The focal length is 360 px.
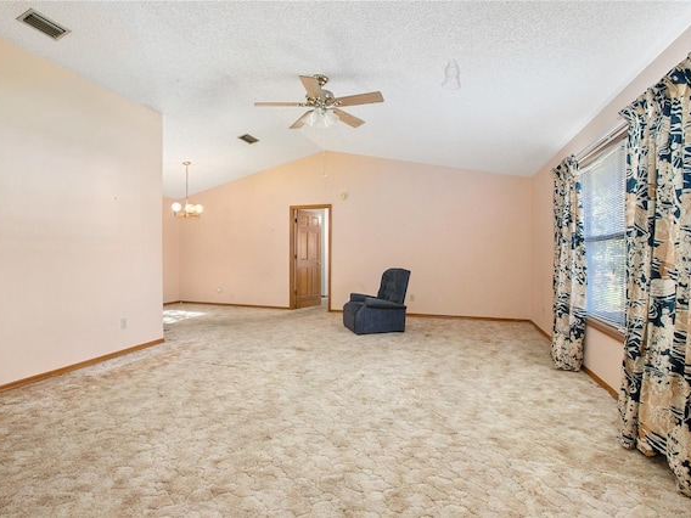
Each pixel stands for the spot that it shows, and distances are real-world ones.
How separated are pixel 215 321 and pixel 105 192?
111 inches

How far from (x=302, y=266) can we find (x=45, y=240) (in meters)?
4.72

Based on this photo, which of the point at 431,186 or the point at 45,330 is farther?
the point at 431,186

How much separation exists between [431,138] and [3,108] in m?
4.49

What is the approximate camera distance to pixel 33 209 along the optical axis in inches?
124

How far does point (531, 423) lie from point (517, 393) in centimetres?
56

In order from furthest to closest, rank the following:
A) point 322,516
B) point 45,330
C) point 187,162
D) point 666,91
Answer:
point 187,162
point 45,330
point 666,91
point 322,516

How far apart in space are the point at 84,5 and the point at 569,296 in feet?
15.7

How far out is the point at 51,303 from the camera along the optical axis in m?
3.27

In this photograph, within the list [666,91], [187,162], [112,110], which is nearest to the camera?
[666,91]

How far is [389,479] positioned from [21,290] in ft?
11.0

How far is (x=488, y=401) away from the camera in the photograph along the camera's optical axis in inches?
111

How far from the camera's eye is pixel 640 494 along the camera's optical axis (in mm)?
1747

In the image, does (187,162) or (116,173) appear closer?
(116,173)

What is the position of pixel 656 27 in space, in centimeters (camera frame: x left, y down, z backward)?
(-176, -131, -211)

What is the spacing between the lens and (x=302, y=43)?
2.96m

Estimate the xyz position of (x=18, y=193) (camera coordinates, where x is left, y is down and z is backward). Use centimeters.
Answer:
(281, -56, -303)

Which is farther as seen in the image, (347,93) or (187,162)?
(187,162)

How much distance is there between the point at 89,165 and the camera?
3.63 metres

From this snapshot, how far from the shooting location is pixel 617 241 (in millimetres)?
3158

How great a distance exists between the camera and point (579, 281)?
354 centimetres

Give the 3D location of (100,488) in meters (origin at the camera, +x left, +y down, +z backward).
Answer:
(1.18, 1.11, -1.72)

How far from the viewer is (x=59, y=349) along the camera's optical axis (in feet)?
11.0
